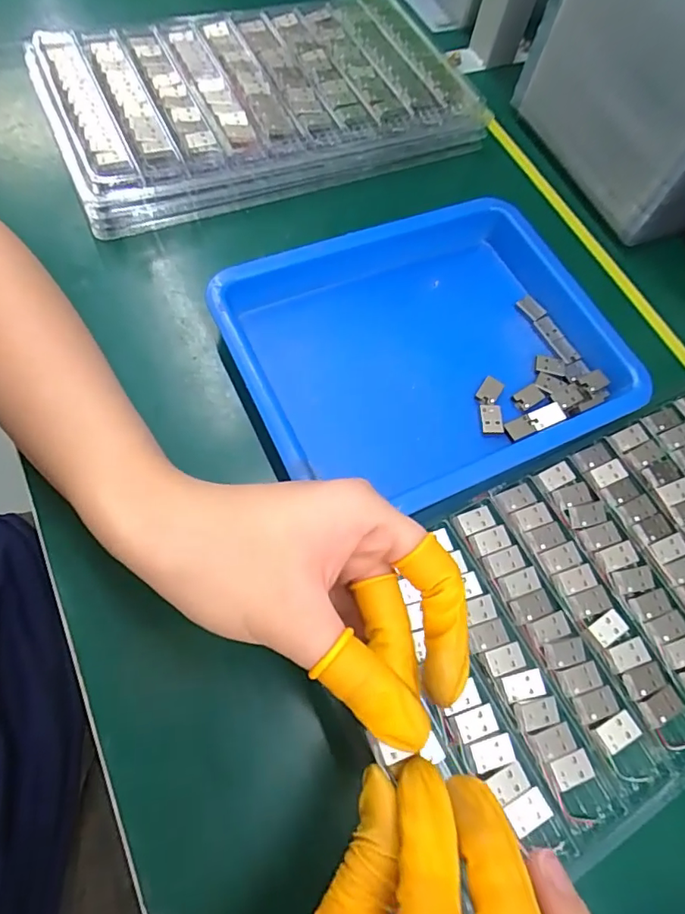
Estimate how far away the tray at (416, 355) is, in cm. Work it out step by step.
Endpoints: (262, 423), (573, 277)
Real size ≈ 20.5 cm
Apparent size = √((573 - 262)² + (423 - 277)²) = 344 px
Focal length ≈ 510 px
Depth = focal length × real size / apparent size = 510 × 20.5 / 344 = 30.4 cm
